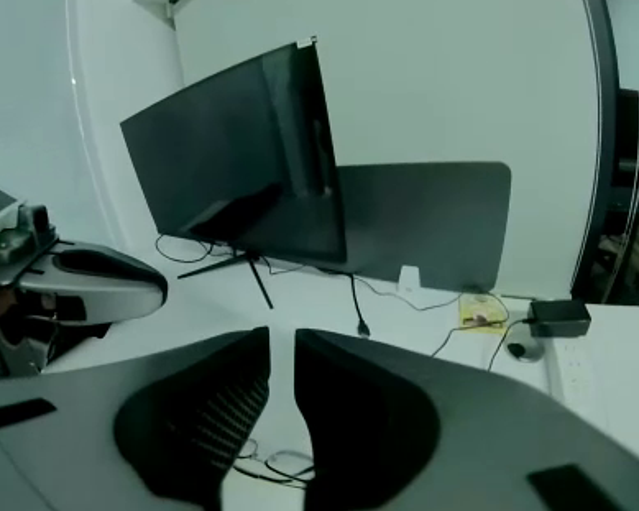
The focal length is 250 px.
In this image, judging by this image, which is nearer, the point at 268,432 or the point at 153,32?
the point at 268,432

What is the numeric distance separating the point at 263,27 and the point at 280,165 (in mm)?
562

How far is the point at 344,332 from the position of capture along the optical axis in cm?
44.4

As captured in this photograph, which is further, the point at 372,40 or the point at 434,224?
the point at 372,40

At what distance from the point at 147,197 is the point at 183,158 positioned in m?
0.27

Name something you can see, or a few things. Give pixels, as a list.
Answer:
- glasses (278, 459)

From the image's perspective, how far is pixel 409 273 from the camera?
1.624 ft

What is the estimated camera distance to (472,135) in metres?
0.50

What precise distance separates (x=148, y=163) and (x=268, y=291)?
18.62 inches

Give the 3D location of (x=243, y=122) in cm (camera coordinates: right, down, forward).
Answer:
(-12.6, -22.5, 36.9)

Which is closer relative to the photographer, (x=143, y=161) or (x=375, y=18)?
(x=375, y=18)

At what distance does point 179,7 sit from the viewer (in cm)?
59.1

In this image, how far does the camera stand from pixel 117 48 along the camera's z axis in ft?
1.76

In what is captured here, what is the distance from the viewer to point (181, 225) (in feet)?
2.03

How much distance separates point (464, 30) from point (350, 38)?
27.5 cm

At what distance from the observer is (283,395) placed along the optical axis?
1.139 feet

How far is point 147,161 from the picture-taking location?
54.2 centimetres

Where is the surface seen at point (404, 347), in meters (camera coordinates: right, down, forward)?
(0.137, 0.149, 0.399)
